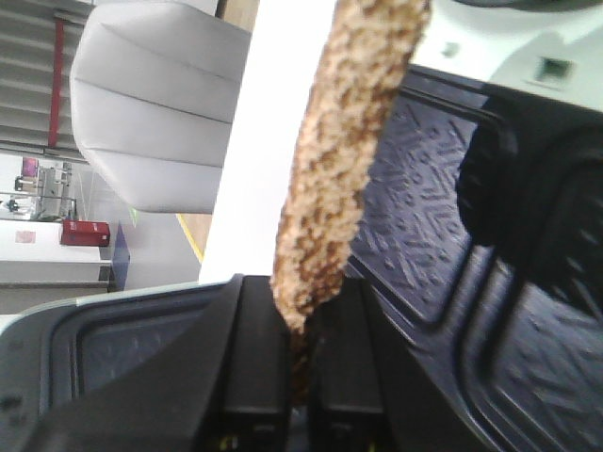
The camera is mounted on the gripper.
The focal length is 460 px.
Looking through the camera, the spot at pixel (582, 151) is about 18 centimetres away.
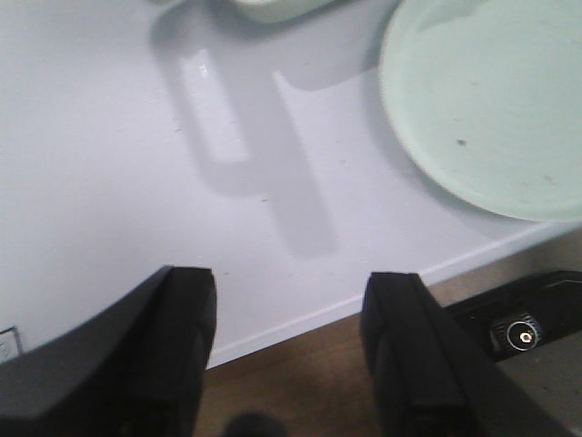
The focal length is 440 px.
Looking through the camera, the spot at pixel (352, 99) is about 32 centimetres away.
